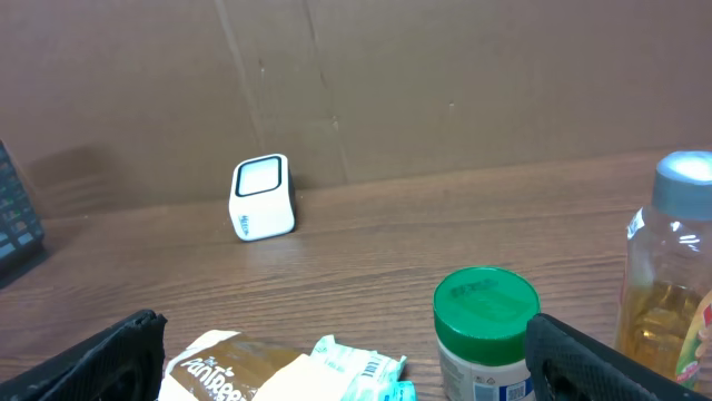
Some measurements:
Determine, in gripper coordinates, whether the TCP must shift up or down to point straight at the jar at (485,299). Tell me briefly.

The gripper should go down.

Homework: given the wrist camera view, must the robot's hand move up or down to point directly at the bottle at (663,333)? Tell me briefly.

Down from the camera's view.

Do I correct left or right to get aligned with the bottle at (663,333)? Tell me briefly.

My answer: right.

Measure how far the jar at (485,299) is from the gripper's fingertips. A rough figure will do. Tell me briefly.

162 millimeters in a straight line.

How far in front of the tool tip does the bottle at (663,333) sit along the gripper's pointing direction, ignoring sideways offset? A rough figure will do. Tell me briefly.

Estimated 81 millimeters.

